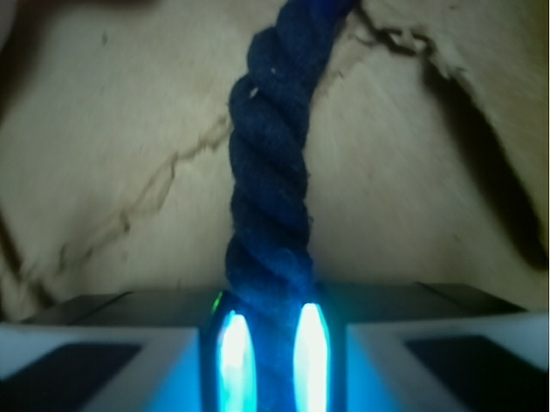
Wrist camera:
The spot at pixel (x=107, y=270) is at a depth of 6.4 cm.
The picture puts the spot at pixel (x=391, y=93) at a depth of 6.7 cm.
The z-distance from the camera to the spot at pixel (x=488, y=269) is 7.0 cm.
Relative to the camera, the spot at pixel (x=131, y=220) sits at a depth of 6.4 cm.
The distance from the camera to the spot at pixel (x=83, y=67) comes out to 6.2 cm.
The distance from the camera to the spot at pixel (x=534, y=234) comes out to 7.1 cm.
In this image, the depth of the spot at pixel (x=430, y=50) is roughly 6.6 cm.
